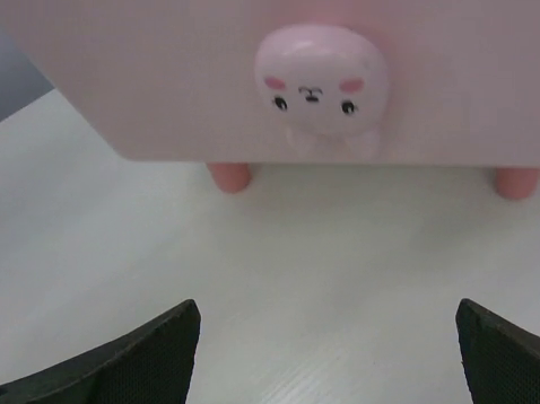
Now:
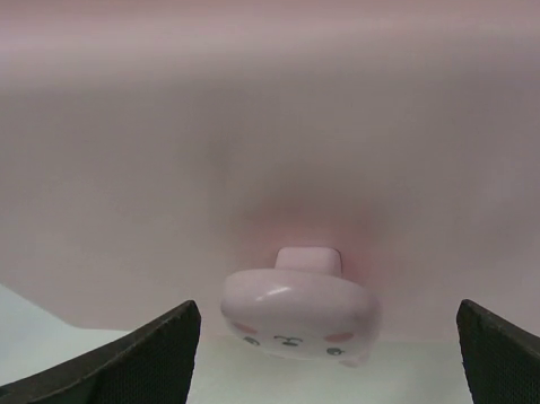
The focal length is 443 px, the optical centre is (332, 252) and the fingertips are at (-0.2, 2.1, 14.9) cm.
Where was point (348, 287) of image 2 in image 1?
[360, 40]
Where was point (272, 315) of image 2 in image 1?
[296, 64]
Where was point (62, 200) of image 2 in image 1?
out of view
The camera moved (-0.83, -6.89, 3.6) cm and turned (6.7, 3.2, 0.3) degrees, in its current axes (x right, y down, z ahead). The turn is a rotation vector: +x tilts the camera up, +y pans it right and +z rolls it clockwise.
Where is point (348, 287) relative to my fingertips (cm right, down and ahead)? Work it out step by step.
In image 1: (360, 40)
Lens distortion: small
With the camera's turn undone = (360, 40) rotated by (-6.7, -3.2, -0.3) degrees = (334, 101)
Disparity in y = 101 - 287 = -186 px
Pixels from centre = 101 - 252 = -151 px
Depth = (focal length * move down - pixels from centre * move ahead) / disparity = (443 * (-6.89) - (-151) * 3.6) / (-186) = (-3052.27 - (-543.6)) / (-186) = -2508.67 / (-186) = 13.5 cm
Right of the camera = (x - centre x) * depth / focal length = (348 - 332) * 13.5 / 443 = 0.5 cm
Down from the camera = (y - centre y) * depth / focal length = (287 - 252) * 13.5 / 443 = 1.1 cm
Offset = (right, down, depth) - fingertips = (0.5, 1.1, 13.5) - (-0.2, 2.1, 14.9) = (0.7, -1.0, -1.4) cm
If I closed now, would that point be between the fingertips? maybe
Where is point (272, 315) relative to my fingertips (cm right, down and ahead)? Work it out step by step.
In image 1: (296, 64)
Lens distortion: small
With the camera's turn undone = (296, 64) rotated by (-6.7, -3.2, -0.3) degrees = (272, 122)
Disparity in y = 122 - 315 = -193 px
Pixels from centre = 122 - 252 = -130 px
Depth = (focal length * move down - pixels from centre * move ahead) / disparity = (443 * (-6.89) - (-130) * 3.6) / (-193) = (-3052.27 - (-468)) / (-193) = -2584.27 / (-193) = 13.4 cm
Right of the camera = (x - centre x) * depth / focal length = (272 - 332) * 13.4 / 443 = -1.8 cm
Down from the camera = (y - centre y) * depth / focal length = (315 - 252) * 13.4 / 443 = 1.9 cm
Offset = (right, down, depth) - fingertips = (-1.8, 1.9, 13.4) - (-0.2, 2.1, 14.9) = (-1.6, -0.2, -1.5) cm
If I closed now, would that point be between the fingertips? maybe
